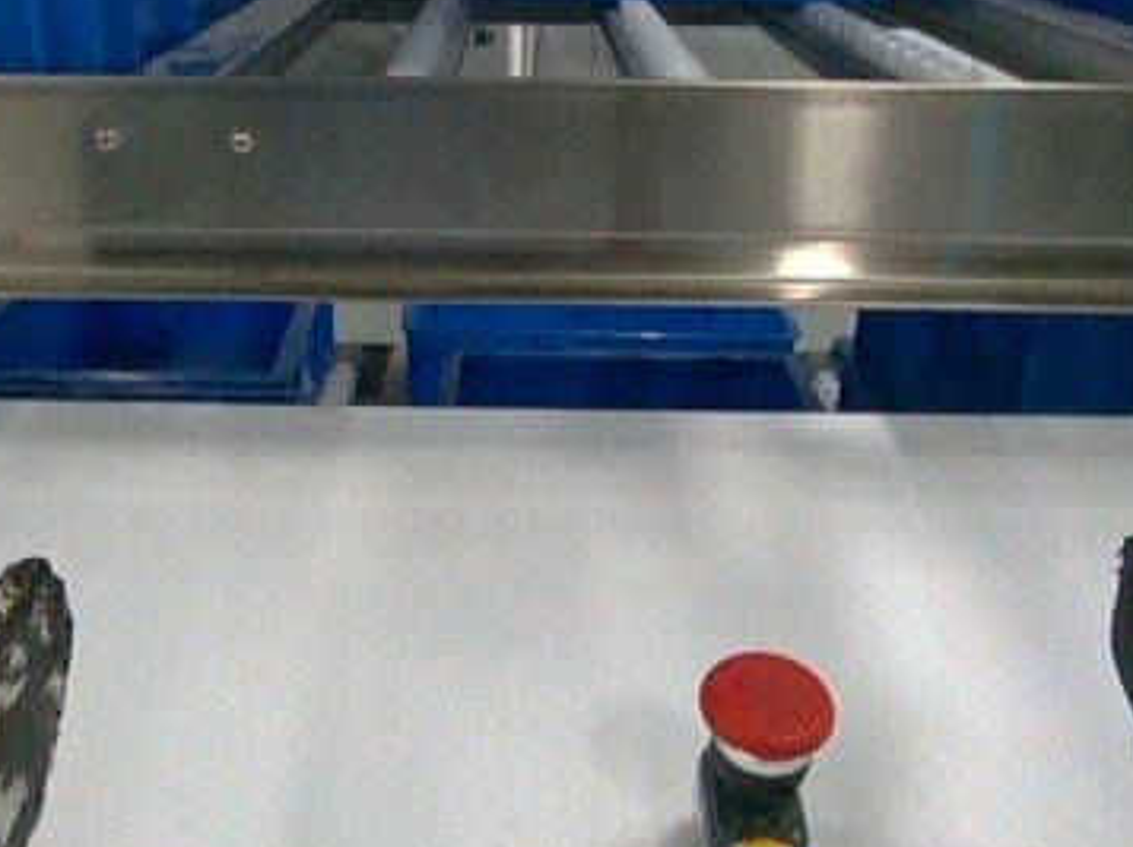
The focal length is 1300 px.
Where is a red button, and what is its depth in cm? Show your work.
Position in the image: (769, 709)
Opposite edges: (702, 707), (833, 707)
Apparent size = 833 − 702 = 131 px
Physical size ≈ 3.7 cm
Depth = focal length × physical size ÷ apparent size = 1300 × 3.7 ÷ 131 = 36.7 cm
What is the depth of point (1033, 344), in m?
0.88
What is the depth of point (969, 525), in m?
0.55
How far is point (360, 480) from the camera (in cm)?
57.4
